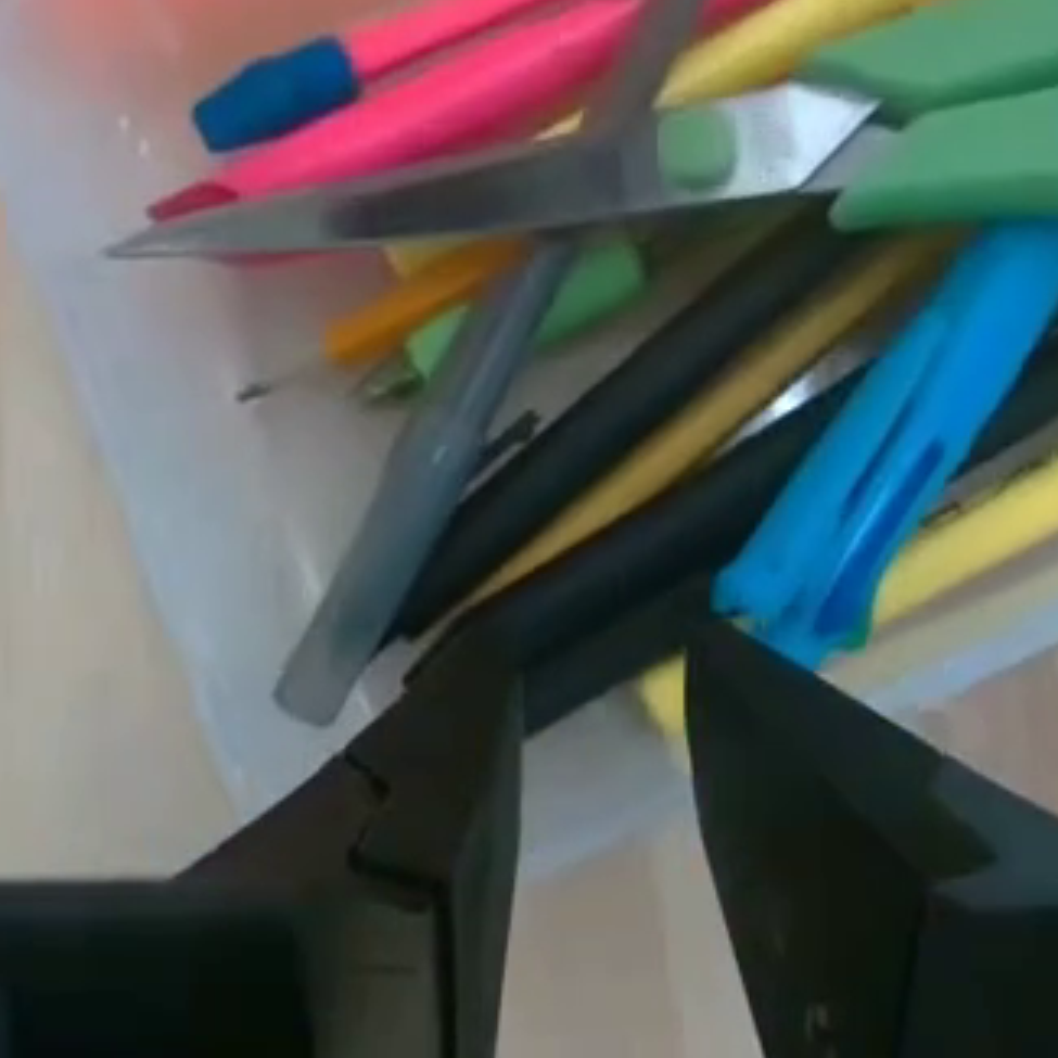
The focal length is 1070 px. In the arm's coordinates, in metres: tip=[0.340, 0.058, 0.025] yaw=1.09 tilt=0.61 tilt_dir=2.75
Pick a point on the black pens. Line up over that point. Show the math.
Black pens: at (665, 408)
Going straight down, the gripper lands at: (604, 682)
Offset right in the picture ≈ 0.008 m
Offset up in the picture ≈ 0.035 m
Picture right, in the arm's axes = (cos(yaw), sin(yaw)) = (cos(1.09), sin(1.09)) = (0.462, 0.887)
Picture up, in the arm's axes = (-sin(yaw), cos(yaw)) = (-0.887, 0.462)
Move = offset right * picture right + offset up * picture up = 0.008 * (0.462, 0.887) + 0.035 * (-0.887, 0.462) = (-0.027, 0.023) m
New position = tip + move = (0.340, 0.058) + (-0.027, 0.023) = (0.313, 0.081) m
Length of the move = sqrt((-0.027)^2 + 0.023^2) = 0.035 m
Lined up to begin with (within 0.02 m)? 0.035 >= 0.02, so no
